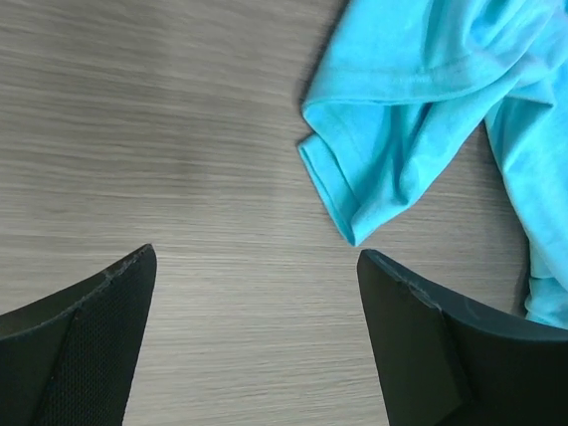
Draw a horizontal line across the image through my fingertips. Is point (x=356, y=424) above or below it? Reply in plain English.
In the image, point (x=356, y=424) is below the fingertips.

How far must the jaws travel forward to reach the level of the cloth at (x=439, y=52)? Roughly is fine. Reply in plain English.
Approx. 14 centimeters.

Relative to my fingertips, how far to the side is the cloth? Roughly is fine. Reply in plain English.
11 centimeters to the right, roughly.

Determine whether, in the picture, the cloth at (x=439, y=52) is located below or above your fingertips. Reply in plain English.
The cloth at (x=439, y=52) appears above the fingertips in the picture.

